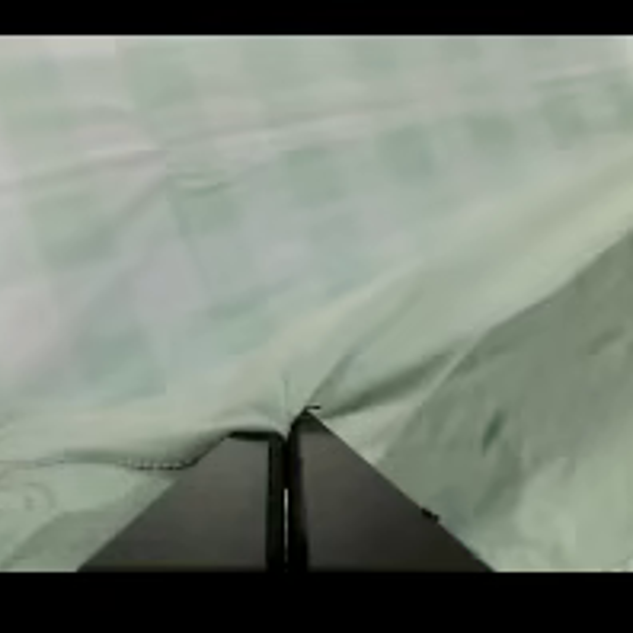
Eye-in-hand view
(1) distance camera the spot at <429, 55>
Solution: 546 millimetres.
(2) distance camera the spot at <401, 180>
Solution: 511 millimetres.
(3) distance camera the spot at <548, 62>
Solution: 598 millimetres.
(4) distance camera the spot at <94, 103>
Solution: 428 millimetres.
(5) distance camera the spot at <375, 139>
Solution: 509 millimetres.
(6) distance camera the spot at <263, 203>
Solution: 461 millimetres.
